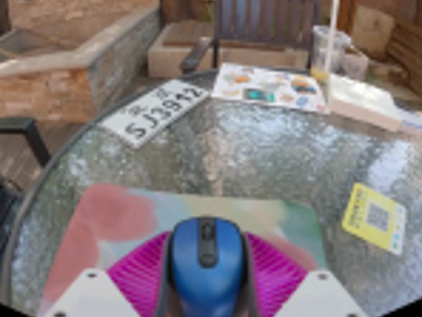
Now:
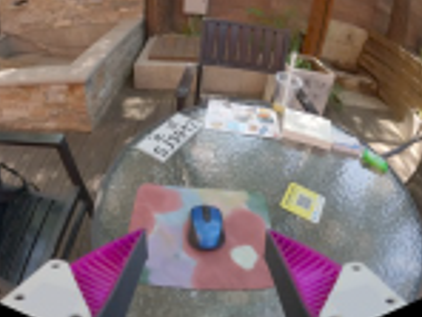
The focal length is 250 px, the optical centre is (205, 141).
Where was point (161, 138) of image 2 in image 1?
[140, 111]
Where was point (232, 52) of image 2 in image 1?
[253, 25]
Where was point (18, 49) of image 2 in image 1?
[30, 44]
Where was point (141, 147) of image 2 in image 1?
[108, 124]
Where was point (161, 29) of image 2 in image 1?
[178, 17]
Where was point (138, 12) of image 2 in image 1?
[153, 0]
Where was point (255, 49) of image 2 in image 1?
[280, 21]
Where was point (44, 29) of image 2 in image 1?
[55, 22]
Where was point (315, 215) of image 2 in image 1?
[396, 241]
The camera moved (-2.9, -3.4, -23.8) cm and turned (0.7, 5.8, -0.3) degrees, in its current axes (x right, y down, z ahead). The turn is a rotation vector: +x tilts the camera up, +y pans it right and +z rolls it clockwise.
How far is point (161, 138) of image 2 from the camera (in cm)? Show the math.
Match in image 1: (140, 111)
Lens distortion: small
With the camera's turn undone = (140, 111) rotated by (-0.7, -5.8, 0.3) degrees = (112, 113)
Shift in x = 112 - 161 = -49 px
Pixels from centre = 112 - 205 = -93 px
Depth = (focal length * move right - pixels from centre * move ahead) / shift = (250 * (-2.9) - (-93) * (-23.8)) / (-49) = (-725 - 2213.4) / (-49) = -2938.4 / (-49) = 60.0 cm
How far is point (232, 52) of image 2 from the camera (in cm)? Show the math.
Match in image 1: (253, 25)
Lens distortion: too large to triangulate
Depth by eye: about 127.8 cm
